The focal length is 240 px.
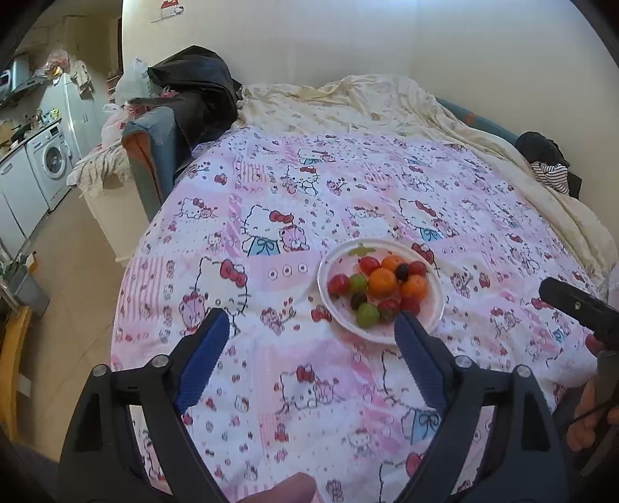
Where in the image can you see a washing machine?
[52, 163]

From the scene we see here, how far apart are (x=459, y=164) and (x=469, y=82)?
0.81 m

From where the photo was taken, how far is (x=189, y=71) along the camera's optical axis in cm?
79.3

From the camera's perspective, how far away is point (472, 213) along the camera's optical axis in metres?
0.50

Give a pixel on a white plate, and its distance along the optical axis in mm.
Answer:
(430, 314), 305 mm

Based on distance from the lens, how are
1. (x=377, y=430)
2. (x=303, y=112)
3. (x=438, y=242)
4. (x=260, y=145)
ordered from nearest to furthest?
(x=377, y=430) → (x=438, y=242) → (x=260, y=145) → (x=303, y=112)

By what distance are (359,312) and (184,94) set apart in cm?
94.2

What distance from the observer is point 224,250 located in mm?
346

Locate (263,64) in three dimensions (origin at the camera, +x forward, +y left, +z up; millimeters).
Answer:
(1172, 304, 1182)

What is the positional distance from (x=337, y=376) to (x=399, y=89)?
63.99 inches

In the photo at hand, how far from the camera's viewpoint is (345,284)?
1.068 ft

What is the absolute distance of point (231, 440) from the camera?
0.571 feet

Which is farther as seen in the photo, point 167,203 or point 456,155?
point 456,155

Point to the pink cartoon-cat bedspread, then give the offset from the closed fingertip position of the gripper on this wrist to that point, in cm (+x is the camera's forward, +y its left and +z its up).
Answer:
[310,201], offset (35.9, 0.2, 13.1)

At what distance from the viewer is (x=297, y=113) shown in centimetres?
106.4

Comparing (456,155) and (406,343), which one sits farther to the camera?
(456,155)

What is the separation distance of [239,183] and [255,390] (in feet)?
1.31

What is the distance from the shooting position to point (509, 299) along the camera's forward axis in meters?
0.32

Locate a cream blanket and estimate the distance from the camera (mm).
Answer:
(368,105), 1182 mm

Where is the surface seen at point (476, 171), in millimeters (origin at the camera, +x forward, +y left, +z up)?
(721, -636, 295)

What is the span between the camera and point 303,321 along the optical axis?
0.30m
